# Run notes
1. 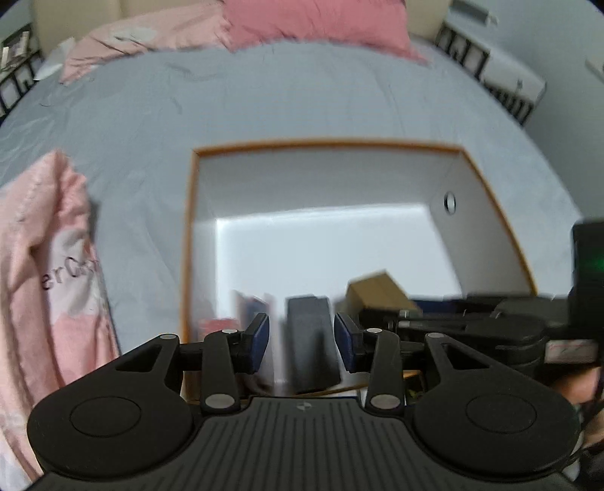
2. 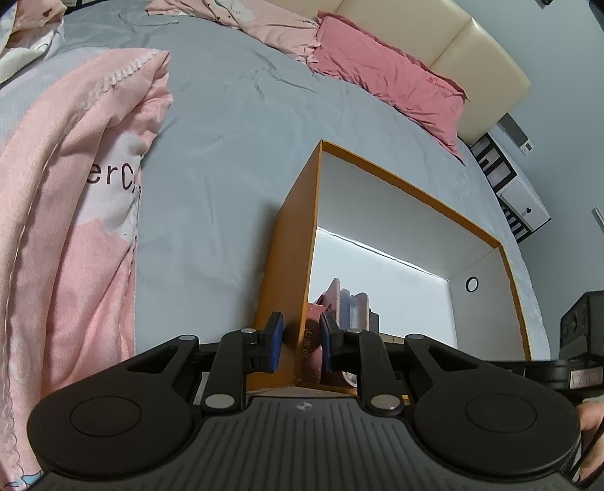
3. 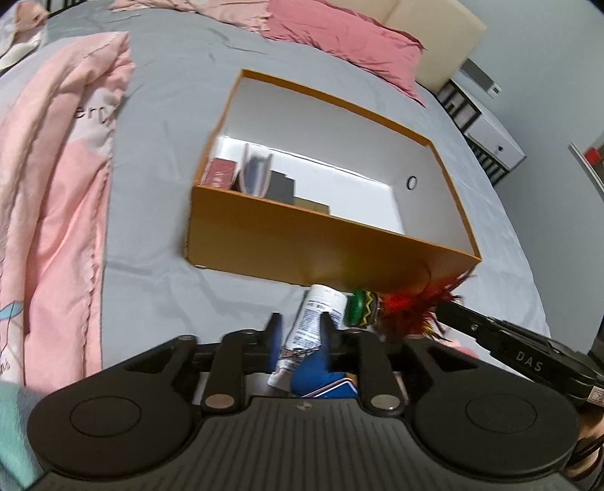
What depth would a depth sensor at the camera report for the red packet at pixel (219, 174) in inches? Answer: I'd estimate 8.3 in.
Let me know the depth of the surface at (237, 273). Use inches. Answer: 10.6 in.
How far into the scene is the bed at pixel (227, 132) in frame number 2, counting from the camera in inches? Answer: Approximately 14.2 in.
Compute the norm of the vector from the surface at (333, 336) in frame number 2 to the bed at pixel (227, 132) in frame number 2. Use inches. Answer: My estimate is 13.5 in.
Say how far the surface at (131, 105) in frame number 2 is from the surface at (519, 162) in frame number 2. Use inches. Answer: I get 71.7 in.
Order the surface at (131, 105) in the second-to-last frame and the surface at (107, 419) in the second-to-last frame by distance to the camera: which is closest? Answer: The surface at (107, 419) in the second-to-last frame, by the look of it.
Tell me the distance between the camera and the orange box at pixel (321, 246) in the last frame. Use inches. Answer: Depth: 9.0 in.
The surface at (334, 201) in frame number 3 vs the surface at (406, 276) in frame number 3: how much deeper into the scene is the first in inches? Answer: Close to 4.0 in.
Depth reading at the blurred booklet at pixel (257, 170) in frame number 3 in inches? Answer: The blurred booklet at pixel (257, 170) in frame number 3 sits about 8.6 in away.
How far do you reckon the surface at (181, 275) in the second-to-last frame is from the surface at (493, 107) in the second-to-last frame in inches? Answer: It comes to 56.6 in.
